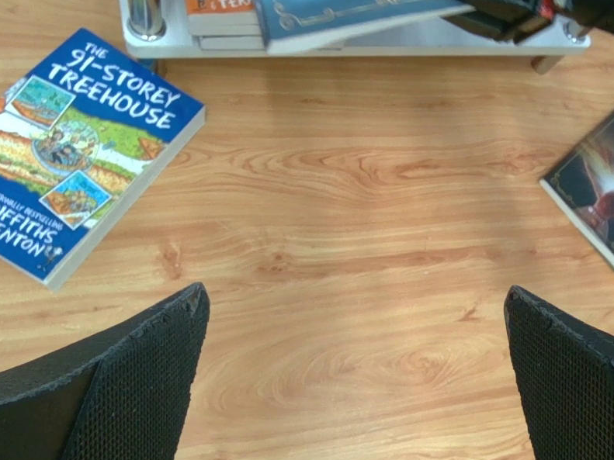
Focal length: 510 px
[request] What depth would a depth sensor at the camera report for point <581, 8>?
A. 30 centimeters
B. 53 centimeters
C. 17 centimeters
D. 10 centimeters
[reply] A. 30 centimeters
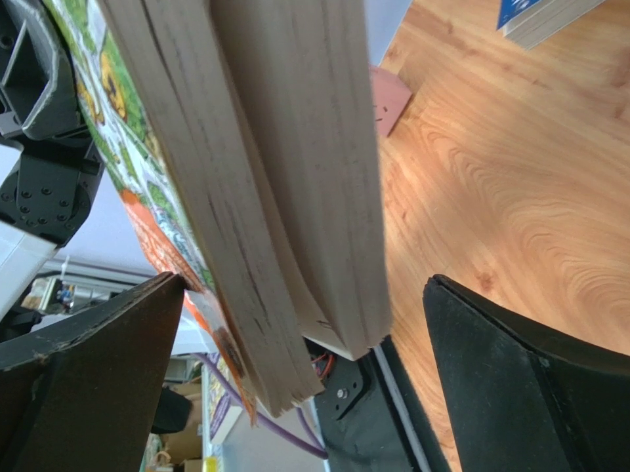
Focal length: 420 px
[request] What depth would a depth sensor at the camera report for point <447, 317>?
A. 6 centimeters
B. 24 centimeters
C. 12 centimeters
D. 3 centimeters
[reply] C. 12 centimeters
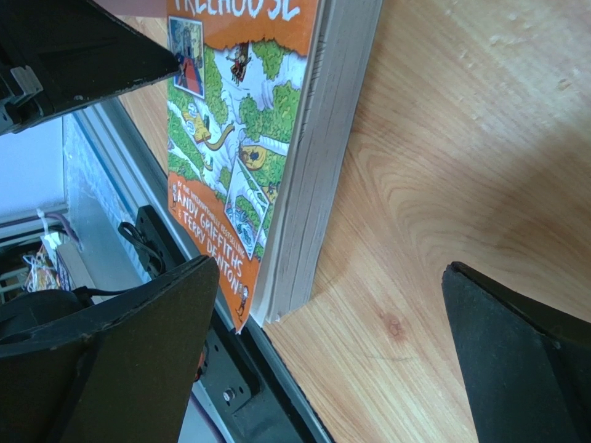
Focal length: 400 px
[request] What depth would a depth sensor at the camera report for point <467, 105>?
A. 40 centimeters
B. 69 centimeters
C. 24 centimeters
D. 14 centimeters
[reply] D. 14 centimeters
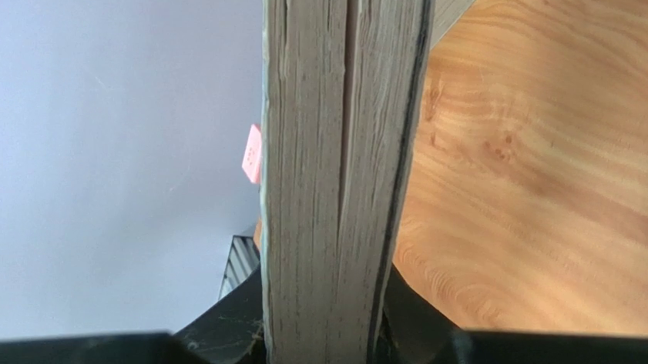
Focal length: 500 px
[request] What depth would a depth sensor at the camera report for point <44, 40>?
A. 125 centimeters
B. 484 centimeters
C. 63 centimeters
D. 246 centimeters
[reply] C. 63 centimeters
